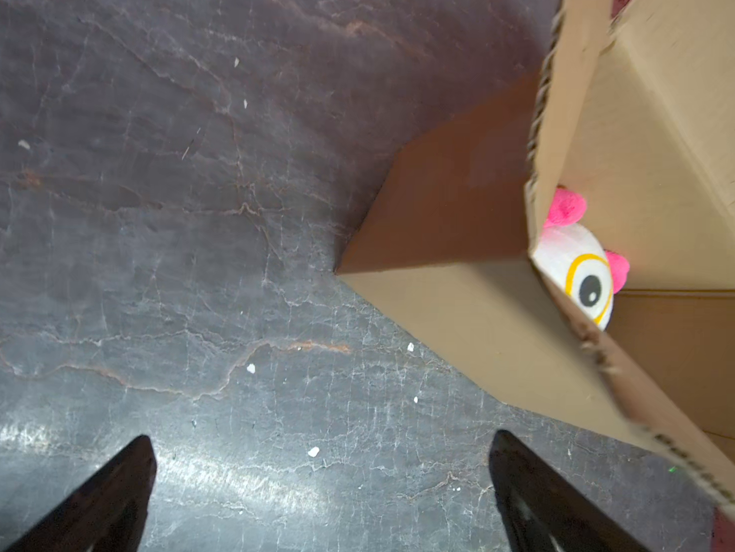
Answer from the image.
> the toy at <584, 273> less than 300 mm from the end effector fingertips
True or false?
true
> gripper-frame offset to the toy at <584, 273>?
194 mm to the right, 32 mm down, 152 mm forward
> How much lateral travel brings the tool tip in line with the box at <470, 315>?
87 mm to the right
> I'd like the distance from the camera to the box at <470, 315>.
196 mm
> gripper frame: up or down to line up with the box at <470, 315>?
down
